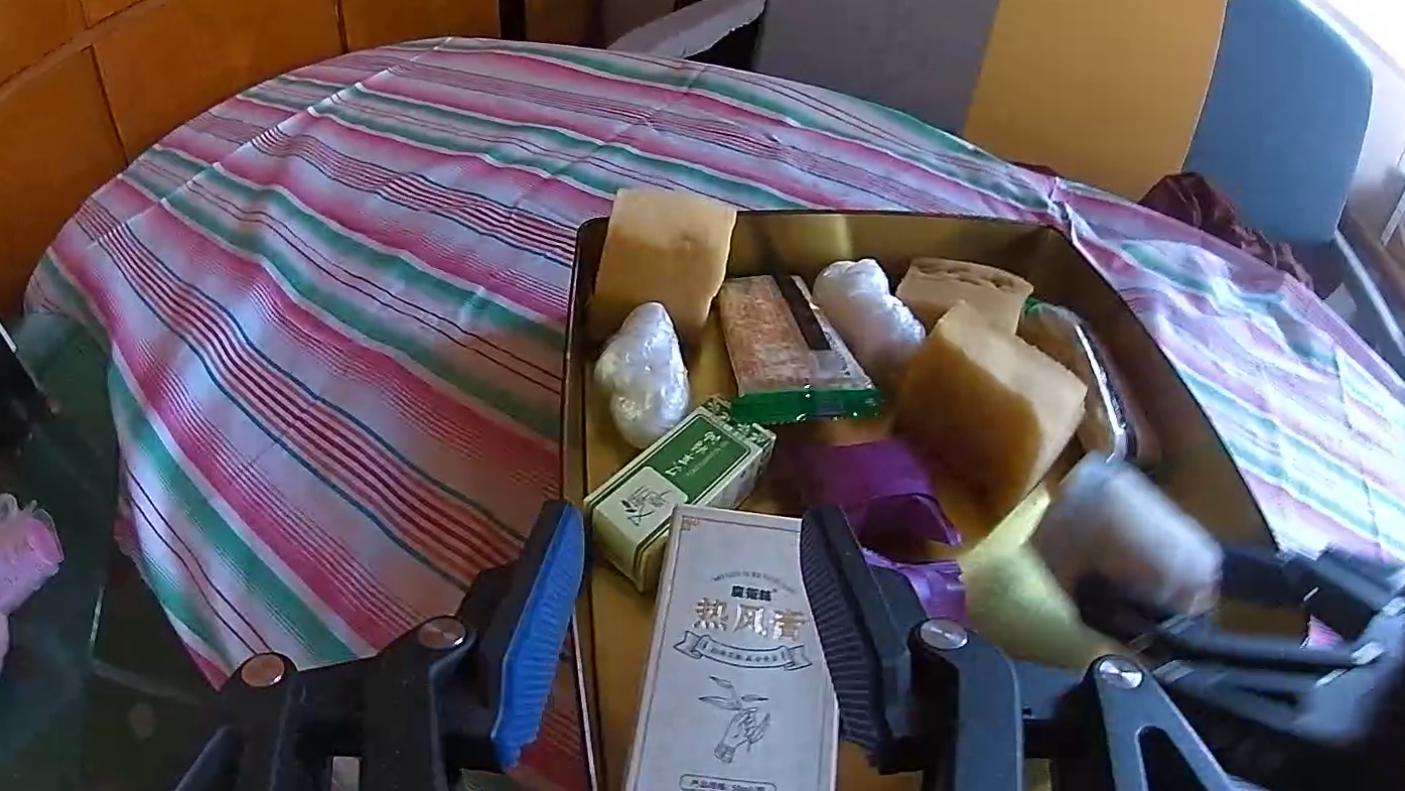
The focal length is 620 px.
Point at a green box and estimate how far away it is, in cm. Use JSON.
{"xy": [680, 484], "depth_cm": 20.9}
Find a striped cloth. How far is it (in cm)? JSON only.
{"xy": [353, 272], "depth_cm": 33.1}
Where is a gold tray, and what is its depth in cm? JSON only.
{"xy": [906, 232], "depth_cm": 31.3}
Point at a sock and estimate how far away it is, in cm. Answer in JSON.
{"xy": [1123, 529], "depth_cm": 15.2}
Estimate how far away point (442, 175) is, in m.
0.411
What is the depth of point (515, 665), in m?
0.074
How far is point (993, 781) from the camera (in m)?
0.048
